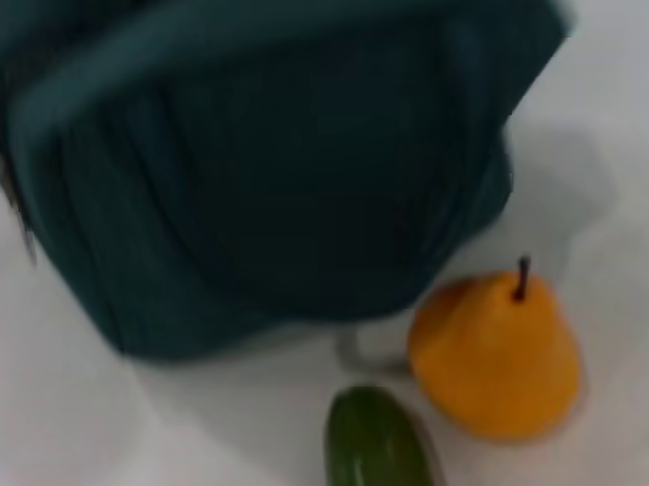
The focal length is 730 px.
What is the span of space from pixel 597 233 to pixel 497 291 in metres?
0.099

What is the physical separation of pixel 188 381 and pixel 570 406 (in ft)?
0.584

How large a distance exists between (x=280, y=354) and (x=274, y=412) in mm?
30

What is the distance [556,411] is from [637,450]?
41 mm

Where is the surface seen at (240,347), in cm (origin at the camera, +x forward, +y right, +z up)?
(36.6, -4.2, -5.2)

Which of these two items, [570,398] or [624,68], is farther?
[624,68]

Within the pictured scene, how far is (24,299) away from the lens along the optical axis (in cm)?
39.8

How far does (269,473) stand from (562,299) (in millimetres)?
160

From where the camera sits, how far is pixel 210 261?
28.5cm

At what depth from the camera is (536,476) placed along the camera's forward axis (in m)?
0.318

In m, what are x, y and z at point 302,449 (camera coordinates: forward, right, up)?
(0.336, -0.010, -0.095)

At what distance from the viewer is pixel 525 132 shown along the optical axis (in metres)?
0.404

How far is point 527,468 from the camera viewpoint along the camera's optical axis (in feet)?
1.050

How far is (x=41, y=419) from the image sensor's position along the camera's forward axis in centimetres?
35.8

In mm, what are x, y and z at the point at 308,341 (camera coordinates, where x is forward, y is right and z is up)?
(366, -8, -49)

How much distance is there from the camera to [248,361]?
0.363 metres

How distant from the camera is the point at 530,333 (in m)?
0.296

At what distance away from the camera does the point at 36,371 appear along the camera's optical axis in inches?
14.67

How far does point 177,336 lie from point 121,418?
0.062 m
